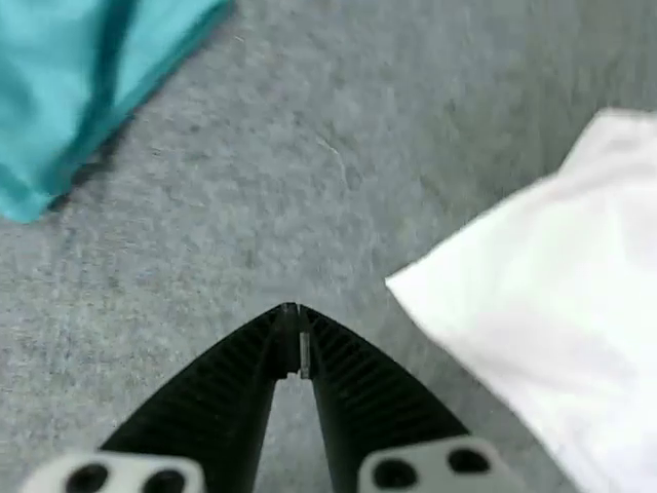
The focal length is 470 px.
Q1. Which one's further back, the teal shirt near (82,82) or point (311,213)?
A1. Point (311,213), I'd say.

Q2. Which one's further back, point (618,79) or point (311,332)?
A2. Point (618,79), I'd say.

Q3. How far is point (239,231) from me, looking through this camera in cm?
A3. 23.7 centimetres from the camera.

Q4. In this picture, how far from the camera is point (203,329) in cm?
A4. 25.1 centimetres, roughly.

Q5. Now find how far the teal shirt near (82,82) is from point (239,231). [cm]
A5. They're about 9.5 centimetres apart.

